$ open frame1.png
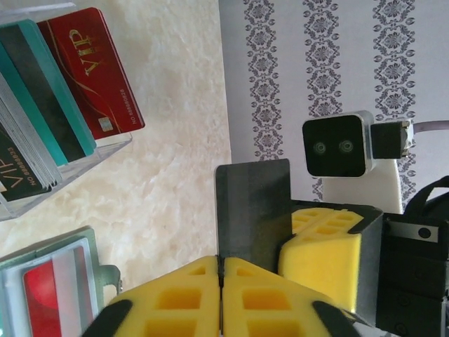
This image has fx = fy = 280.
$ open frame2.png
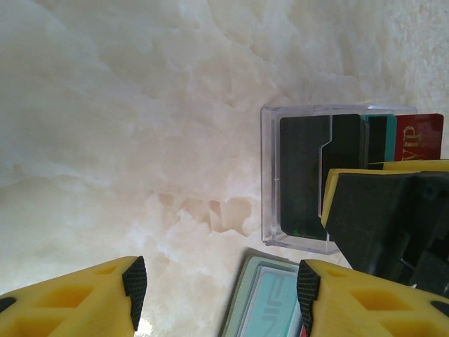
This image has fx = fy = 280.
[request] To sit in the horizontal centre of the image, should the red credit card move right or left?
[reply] left
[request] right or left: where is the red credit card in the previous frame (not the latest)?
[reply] left
